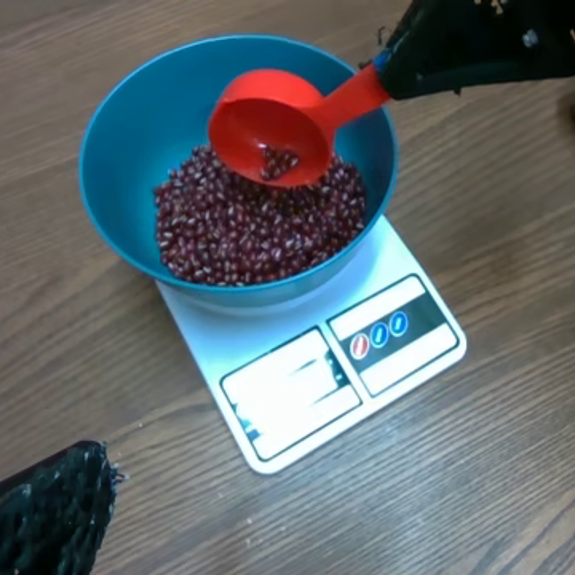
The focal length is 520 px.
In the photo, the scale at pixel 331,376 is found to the left of the gripper.
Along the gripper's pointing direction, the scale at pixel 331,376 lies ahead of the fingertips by 18.7 cm.
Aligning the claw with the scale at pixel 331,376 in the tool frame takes 2.1 cm left and 11.3 cm down.
